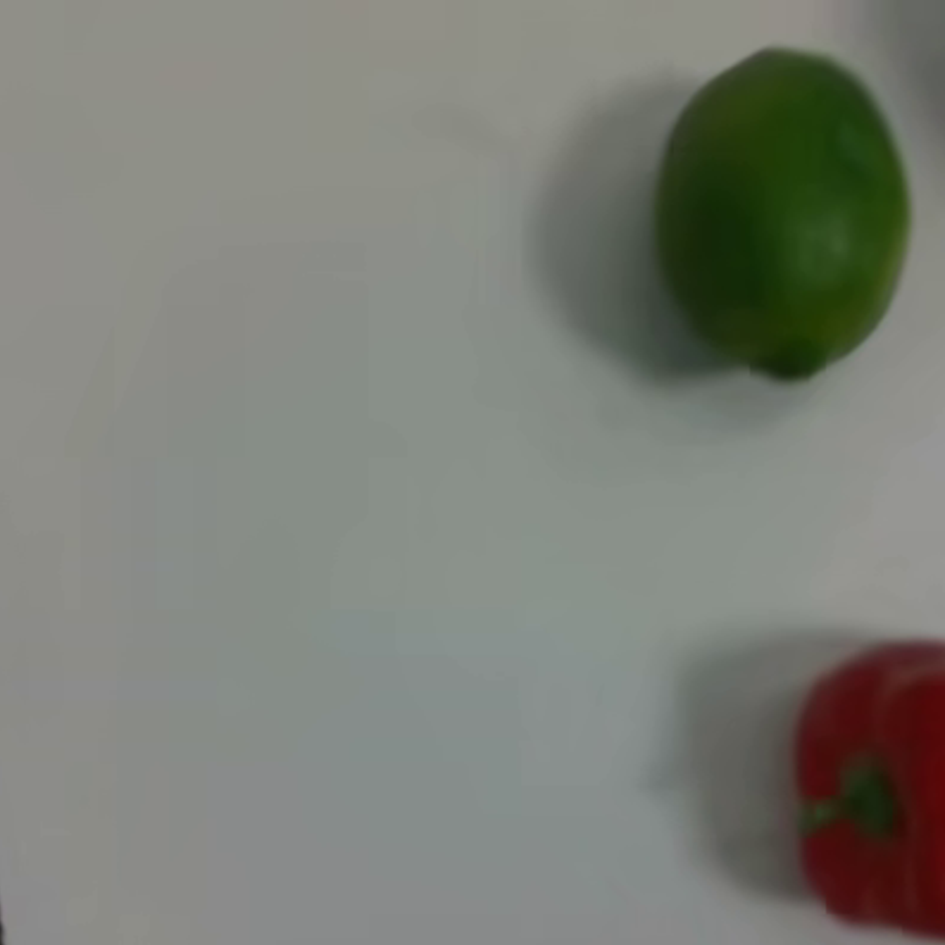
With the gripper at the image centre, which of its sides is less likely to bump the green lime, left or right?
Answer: left
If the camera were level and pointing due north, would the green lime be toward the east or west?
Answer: east
